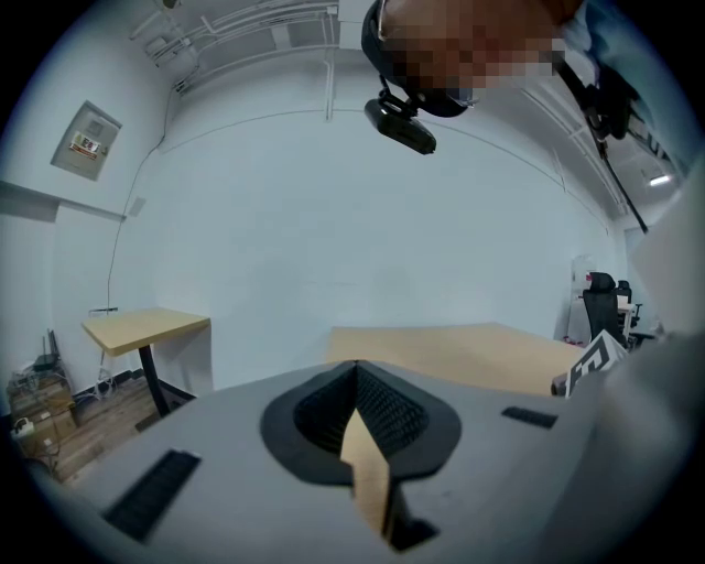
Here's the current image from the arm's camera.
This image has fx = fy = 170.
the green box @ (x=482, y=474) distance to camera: not found
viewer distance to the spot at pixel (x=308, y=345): 78.4 centimetres
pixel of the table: (x=463, y=351)
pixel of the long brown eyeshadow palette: not in this picture
